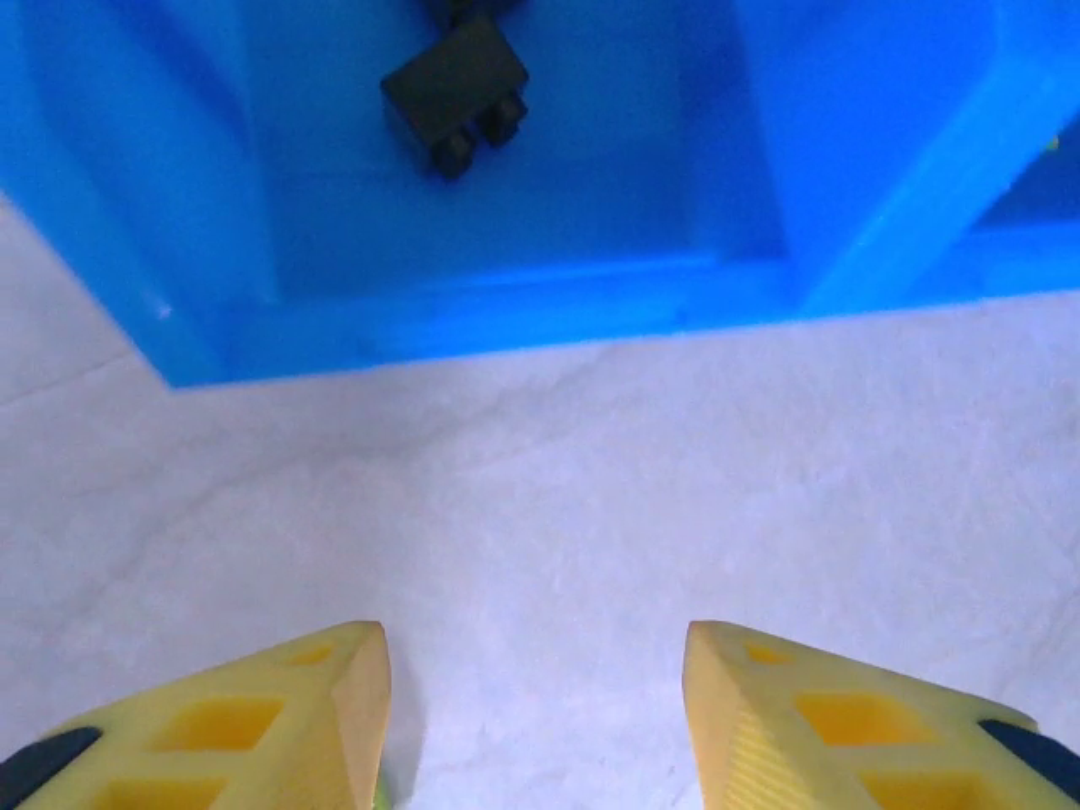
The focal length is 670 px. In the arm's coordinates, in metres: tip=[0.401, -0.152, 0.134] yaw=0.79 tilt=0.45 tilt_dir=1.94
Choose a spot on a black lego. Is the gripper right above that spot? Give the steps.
Black lego: pixel (456, 93)
Spot straight below the gripper: (460, 504)
Offset right in the image ~ -0.003 m
Offset up in the image ~ 0.110 m
Image right, in the arm's axes = (cos(yaw), sin(yaw)) = (cos(0.79), sin(0.79)) = (0.704, 0.710)
Image up, in the arm's axes = (-sin(yaw), cos(yaw)) = (-0.710, 0.704)
Move = offset right * image right + offset up * image up = -0.003 * (0.704, 0.710) + 0.110 * (-0.710, 0.704) = (-0.080, 0.075) m
Target = tip + move = (0.401, -0.152) + (-0.080, 0.075) = (0.321, -0.077) m
Distance to move = sqrt((-0.080)**2 + 0.075**2) = 0.110 m
Lined up (within 0.02 m)? 0.110 >= 0.02, so no
